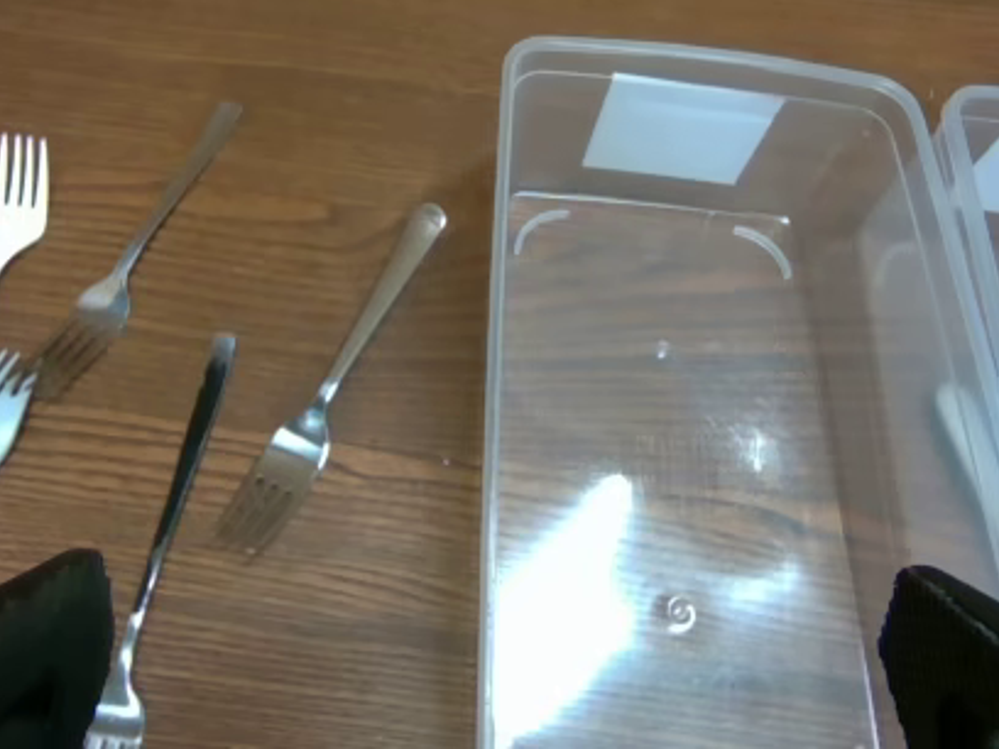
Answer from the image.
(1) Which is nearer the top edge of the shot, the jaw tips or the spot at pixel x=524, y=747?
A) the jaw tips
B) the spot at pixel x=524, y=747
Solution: A
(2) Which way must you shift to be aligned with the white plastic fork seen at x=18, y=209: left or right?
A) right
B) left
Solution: B
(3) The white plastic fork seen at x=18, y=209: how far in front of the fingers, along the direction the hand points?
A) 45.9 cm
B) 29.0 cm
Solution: B
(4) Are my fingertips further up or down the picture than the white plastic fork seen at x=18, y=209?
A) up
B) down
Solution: B
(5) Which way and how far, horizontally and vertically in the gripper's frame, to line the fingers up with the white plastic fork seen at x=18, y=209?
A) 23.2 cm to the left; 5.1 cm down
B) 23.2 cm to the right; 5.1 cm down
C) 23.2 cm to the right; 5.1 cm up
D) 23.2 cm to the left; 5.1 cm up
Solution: A
